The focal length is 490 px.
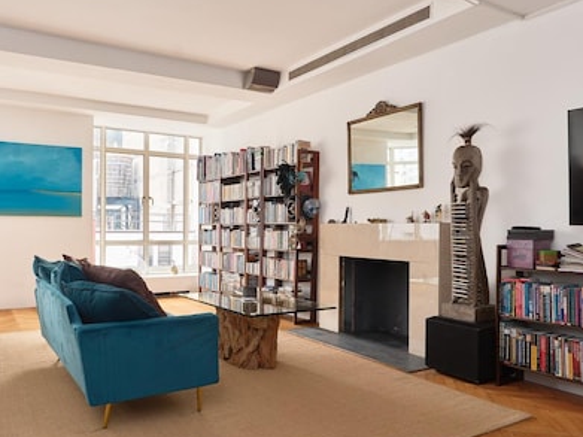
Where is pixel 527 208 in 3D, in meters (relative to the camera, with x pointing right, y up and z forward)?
(1.81, 0.08, 3.97)

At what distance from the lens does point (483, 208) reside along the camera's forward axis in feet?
13.9

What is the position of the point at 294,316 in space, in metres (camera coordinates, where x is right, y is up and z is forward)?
(0.02, -1.25, 6.23)

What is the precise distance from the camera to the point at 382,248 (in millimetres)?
4989

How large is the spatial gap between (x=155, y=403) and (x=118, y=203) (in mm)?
5575

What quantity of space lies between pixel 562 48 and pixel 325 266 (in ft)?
10.2

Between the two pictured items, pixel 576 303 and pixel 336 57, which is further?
pixel 336 57

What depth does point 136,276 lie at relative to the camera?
11.1 feet

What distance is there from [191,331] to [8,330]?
3.58 metres

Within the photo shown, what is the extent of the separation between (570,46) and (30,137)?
665cm

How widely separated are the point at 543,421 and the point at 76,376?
9.56ft

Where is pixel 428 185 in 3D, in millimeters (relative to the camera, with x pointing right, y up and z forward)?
(1275, 305, 4750)

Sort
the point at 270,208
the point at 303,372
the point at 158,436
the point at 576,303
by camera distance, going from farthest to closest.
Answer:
the point at 270,208 → the point at 303,372 → the point at 576,303 → the point at 158,436

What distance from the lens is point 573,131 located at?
144 inches

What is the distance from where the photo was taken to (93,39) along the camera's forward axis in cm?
485

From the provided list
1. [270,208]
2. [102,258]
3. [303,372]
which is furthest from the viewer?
[102,258]

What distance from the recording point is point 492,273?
4216 millimetres

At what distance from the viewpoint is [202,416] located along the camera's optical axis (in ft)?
9.86

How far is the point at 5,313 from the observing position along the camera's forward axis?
634 centimetres

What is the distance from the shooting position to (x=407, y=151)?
4.93 m

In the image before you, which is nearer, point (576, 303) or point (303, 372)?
point (576, 303)

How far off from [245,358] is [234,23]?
3.03 metres

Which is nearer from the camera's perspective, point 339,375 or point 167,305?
point 339,375
